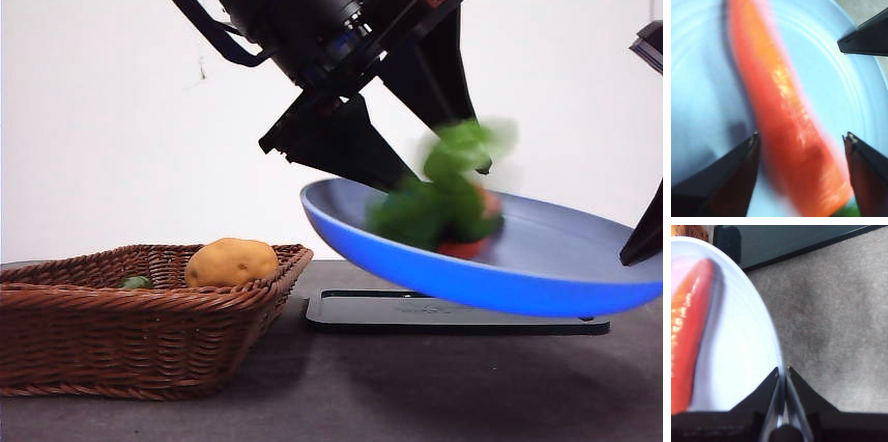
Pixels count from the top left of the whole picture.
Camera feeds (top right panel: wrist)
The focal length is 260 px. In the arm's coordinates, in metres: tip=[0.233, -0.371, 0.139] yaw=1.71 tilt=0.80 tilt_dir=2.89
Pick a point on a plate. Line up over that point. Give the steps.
Plate: at (672, 94)
Spot straight below the gripper: (778, 161)
Offset right in the picture ≈ -0.066 m
Offset up in the picture ≈ 0.036 m
Picture right, in the arm's axes = (cos(yaw), sin(yaw)) = (cos(1.71), sin(1.71)) = (-0.139, 0.990)
Picture up, in the arm's axes = (-sin(yaw), cos(yaw)) = (-0.990, -0.139)
Move = offset right * picture right + offset up * picture up = -0.066 * (-0.139, 0.990) + 0.036 * (-0.990, -0.139) = (-0.026, -0.070) m
Goal = tip + move = (0.233, -0.371) + (-0.026, -0.070) = (0.207, -0.441) m
Distance to move = sqrt((-0.026)^2 + (-0.070)^2) = 0.075 m
Lined up before the move (within 0.02 m)? 0.075 >= 0.02, so no
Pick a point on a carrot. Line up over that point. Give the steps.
Carrot: at (782, 106)
Spot straight below the gripper: (778, 161)
Offset right in the picture ≈ -0.002 m
Offset up in the picture ≈ 0.032 m
Picture right, in the arm's axes = (cos(yaw), sin(yaw)) = (cos(1.71), sin(1.71)) = (-0.139, 0.990)
Picture up, in the arm's axes = (-sin(yaw), cos(yaw)) = (-0.990, -0.139)
Move = offset right * picture right + offset up * picture up = -0.002 * (-0.139, 0.990) + 0.032 * (-0.990, -0.139) = (-0.031, -0.006) m
Goal = tip + move = (0.233, -0.371) + (-0.031, -0.006) = (0.202, -0.377) m
Distance to move = sqrt((-0.031)^2 + (-0.006)^2) = 0.032 m
Lined up before the move (within 0.02 m)? 0.032 >= 0.02, so no
